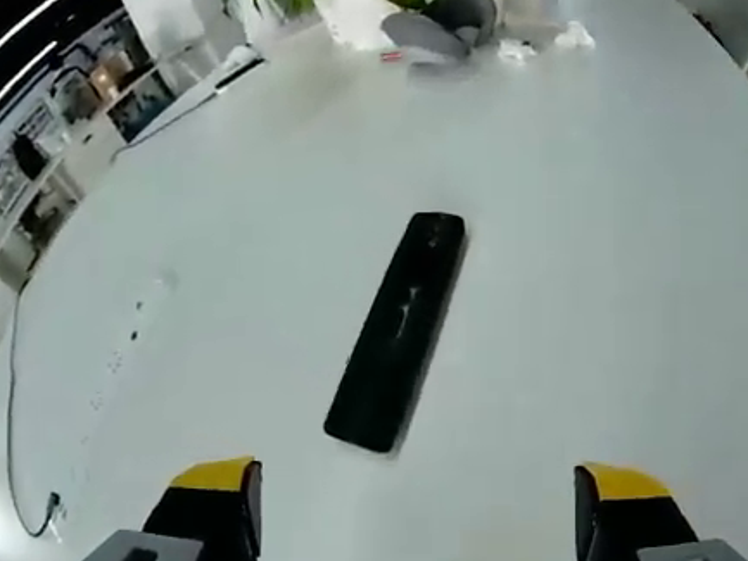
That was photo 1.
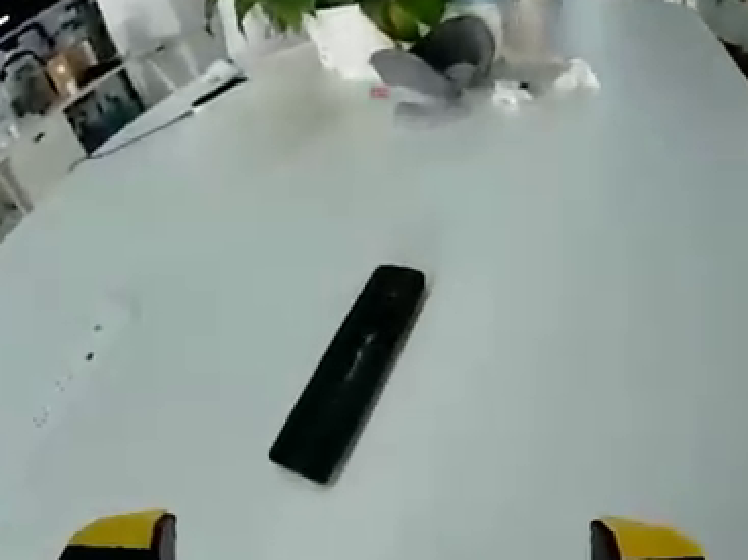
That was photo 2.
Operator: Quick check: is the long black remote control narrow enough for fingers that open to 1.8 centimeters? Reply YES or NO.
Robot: NO
